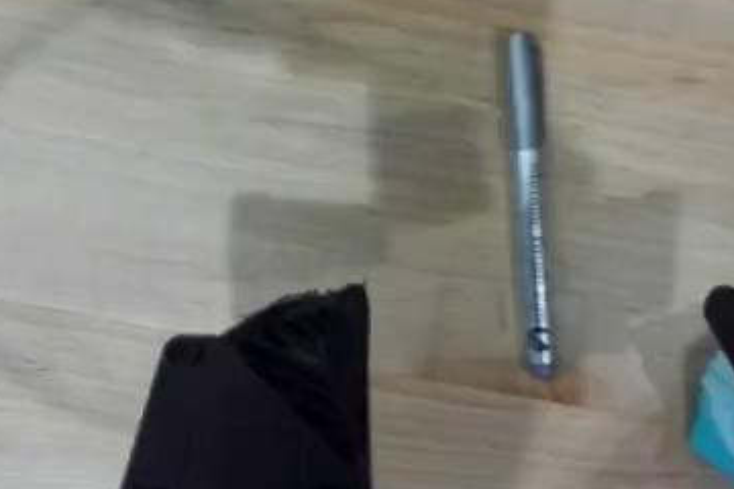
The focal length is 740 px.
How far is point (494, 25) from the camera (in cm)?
29.3
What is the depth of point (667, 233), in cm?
31.5
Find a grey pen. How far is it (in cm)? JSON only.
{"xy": [527, 131], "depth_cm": 29.2}
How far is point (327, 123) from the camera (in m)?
0.294
